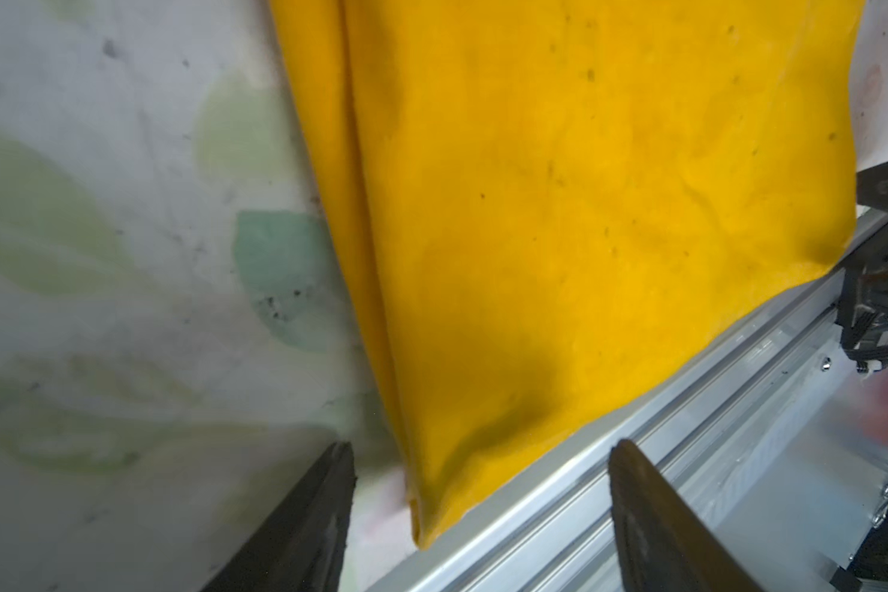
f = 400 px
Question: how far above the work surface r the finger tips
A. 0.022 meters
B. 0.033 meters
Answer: A. 0.022 meters

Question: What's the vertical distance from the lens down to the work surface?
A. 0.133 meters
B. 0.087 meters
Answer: B. 0.087 meters

